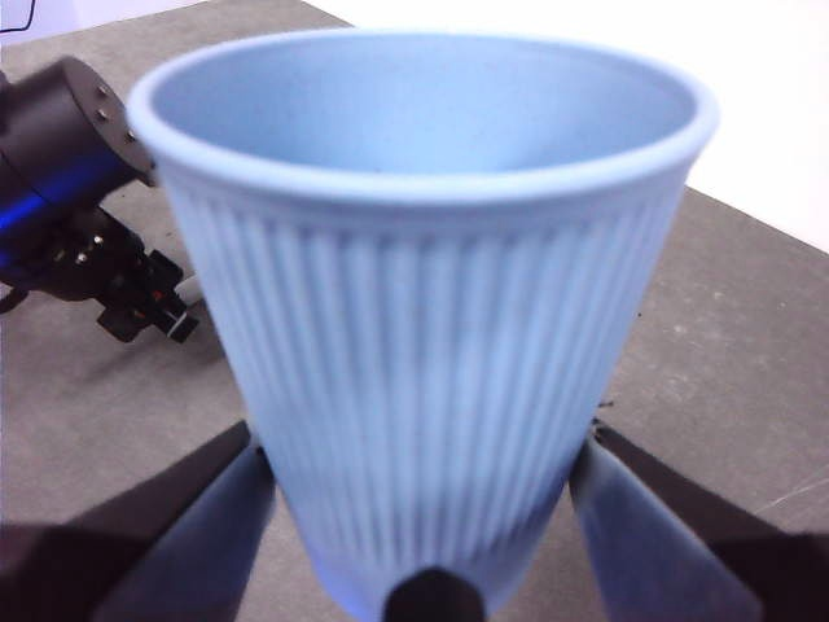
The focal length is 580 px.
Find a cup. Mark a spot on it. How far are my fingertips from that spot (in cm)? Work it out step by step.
Where the fingertips would meet: pixel (424, 421), depth ≈ 13.4 cm
Cup: pixel (428, 312), depth ≈ 6.2 cm
Ahead = object depth - fingertip depth = 6.2 - 13.4 = -7.2 cm
Right of the fingertips ≈ 0.0 cm
Down from the fingertips ≈ -2.5 cm
Distance = √(ahead² + right² + down²) = √((-7.2)² + 0.0² + (-2.5)²) = 7.6 cm
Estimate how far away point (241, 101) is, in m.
0.097
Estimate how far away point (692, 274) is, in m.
0.624
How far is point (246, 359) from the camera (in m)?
0.078
